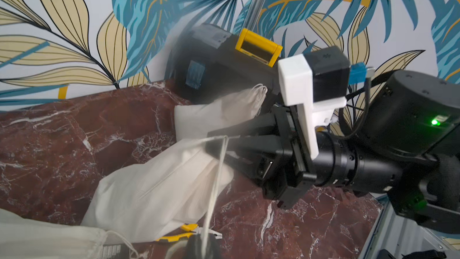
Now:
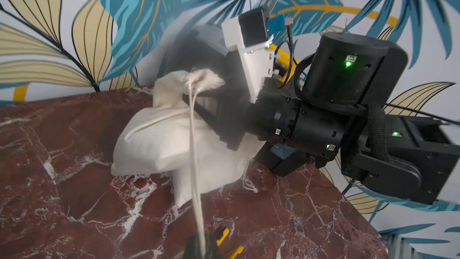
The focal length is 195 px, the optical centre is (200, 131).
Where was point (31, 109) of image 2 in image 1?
[71, 104]
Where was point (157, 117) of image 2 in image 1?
moved
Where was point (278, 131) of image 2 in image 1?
moved
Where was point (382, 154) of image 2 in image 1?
moved
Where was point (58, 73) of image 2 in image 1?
[88, 75]
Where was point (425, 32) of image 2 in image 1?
[394, 7]
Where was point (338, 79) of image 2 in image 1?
moved
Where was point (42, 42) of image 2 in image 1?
[77, 52]
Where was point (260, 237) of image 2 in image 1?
[253, 194]
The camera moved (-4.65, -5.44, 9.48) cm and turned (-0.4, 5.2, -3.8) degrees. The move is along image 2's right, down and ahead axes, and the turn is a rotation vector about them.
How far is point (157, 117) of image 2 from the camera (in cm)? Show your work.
Match in image 1: it moved, so can't triangulate
Depth ≈ 27.5 cm
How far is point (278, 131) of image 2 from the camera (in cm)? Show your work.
Match in image 1: it moved, so can't triangulate
Depth ≈ 23.5 cm
